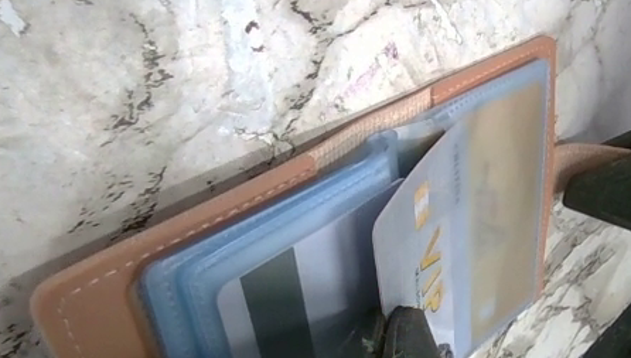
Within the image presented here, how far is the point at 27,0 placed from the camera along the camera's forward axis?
98 mm

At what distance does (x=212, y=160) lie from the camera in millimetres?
124

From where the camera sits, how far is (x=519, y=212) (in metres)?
0.20

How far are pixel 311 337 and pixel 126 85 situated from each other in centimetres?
6.4

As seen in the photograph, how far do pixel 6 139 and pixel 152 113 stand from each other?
0.02 meters

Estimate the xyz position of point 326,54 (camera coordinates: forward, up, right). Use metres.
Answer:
(0.135, 0.026, 0.003)

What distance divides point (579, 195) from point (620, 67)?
0.202ft

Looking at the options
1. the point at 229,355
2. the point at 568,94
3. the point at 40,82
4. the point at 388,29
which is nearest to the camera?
the point at 40,82

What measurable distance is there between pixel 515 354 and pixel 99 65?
20.2 centimetres

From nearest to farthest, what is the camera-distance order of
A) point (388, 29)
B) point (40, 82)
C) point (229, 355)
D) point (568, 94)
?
1. point (40, 82)
2. point (229, 355)
3. point (388, 29)
4. point (568, 94)

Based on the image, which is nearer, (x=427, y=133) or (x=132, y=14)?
(x=132, y=14)

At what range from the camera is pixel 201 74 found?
4.63 inches

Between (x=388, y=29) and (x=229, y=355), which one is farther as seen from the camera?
(x=388, y=29)

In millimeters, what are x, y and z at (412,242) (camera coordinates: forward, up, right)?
(153, -16, 25)

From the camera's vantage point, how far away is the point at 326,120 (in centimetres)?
13.9

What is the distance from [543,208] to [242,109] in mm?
125

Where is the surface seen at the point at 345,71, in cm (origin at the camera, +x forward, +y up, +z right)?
(13.9, 2.3, 0.7)

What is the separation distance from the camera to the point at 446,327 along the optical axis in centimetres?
17.9

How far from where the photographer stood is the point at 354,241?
139mm

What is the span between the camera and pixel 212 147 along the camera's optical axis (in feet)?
0.40

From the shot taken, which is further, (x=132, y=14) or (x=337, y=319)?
(x=337, y=319)

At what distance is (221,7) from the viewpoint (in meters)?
0.12
